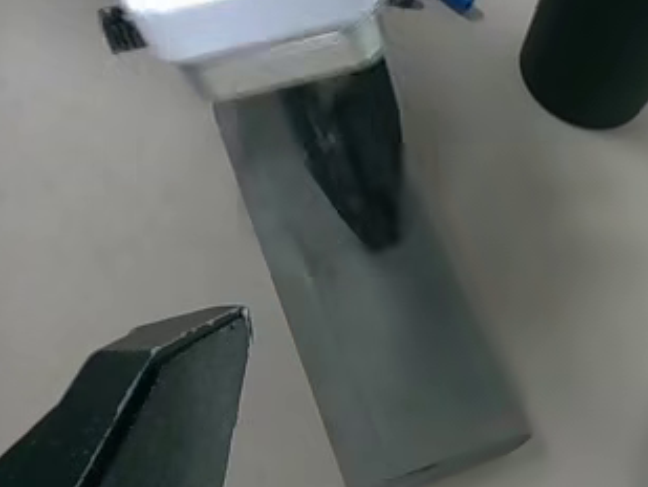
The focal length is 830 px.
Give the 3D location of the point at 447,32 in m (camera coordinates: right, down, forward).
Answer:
(0.052, -0.088, 0.341)

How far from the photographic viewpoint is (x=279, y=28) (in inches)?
5.46

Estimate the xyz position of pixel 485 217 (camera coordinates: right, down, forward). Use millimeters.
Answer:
(59, -9, 295)

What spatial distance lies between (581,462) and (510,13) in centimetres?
19.6

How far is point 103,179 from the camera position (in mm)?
291

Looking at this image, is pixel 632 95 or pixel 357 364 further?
pixel 632 95

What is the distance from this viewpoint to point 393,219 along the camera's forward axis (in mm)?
262

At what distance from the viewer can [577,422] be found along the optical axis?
0.260 m

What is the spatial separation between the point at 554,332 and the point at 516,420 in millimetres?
43

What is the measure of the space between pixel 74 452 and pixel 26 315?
0.207 metres

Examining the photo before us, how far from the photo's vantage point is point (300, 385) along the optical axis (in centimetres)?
25.9

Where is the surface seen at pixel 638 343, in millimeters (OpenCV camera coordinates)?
(110, 35, 278)

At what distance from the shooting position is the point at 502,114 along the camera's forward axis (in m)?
0.322

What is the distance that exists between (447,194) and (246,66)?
0.163 meters

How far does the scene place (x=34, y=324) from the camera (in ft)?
0.864

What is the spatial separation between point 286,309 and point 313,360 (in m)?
0.021

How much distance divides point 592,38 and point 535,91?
0.138 feet

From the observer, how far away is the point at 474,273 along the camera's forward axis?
0.924 feet

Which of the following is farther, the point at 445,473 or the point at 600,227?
the point at 600,227

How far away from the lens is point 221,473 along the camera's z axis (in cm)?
9.7
